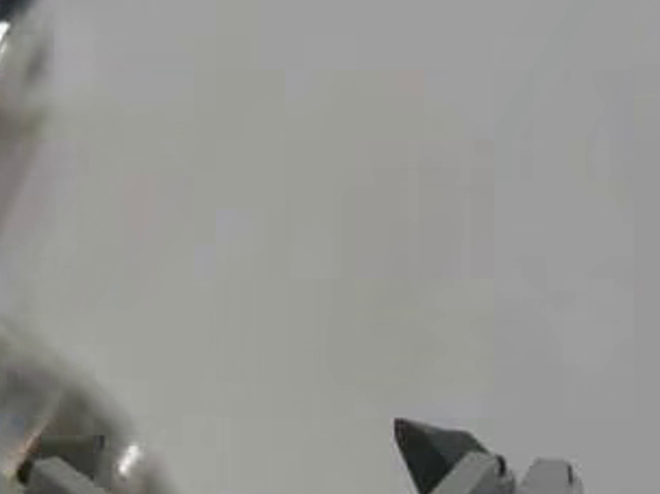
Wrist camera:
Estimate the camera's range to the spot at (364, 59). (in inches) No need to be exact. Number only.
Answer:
26
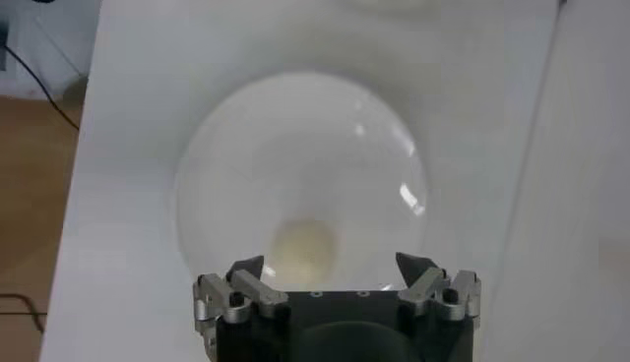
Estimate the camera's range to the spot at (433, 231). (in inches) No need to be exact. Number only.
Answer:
18
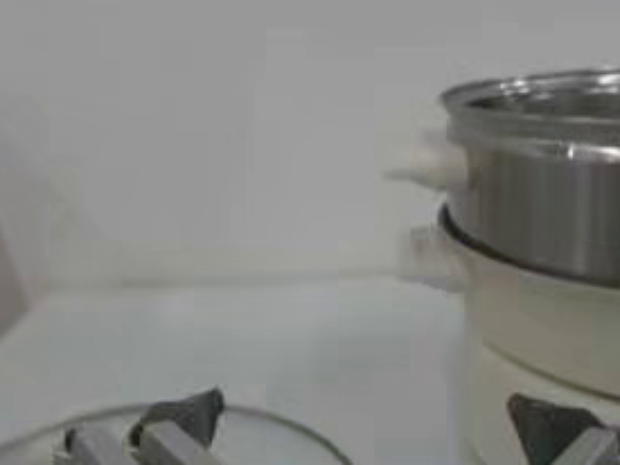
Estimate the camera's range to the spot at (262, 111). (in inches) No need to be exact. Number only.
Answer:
30
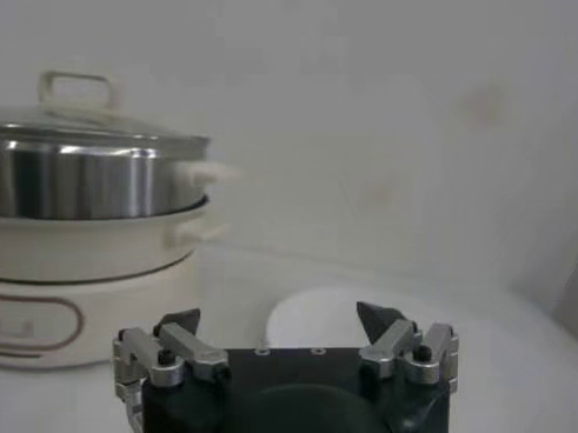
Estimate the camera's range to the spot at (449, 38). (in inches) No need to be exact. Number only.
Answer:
27
